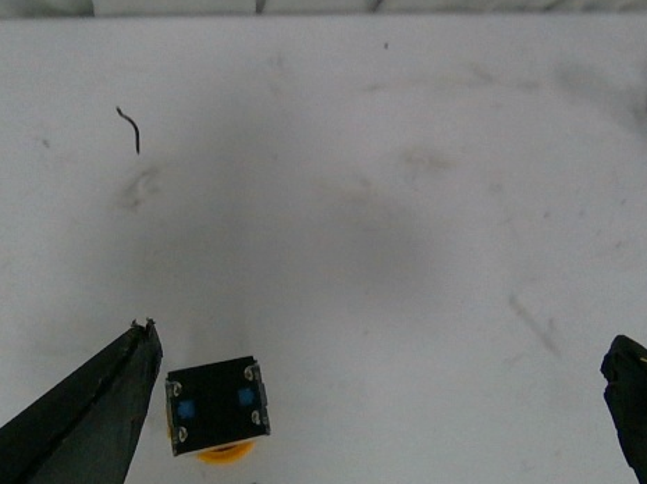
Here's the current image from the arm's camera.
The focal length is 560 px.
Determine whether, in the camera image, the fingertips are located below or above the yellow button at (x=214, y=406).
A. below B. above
B. above

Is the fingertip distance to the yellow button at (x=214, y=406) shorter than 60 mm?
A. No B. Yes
A. No

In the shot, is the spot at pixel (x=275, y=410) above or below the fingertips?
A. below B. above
A. below

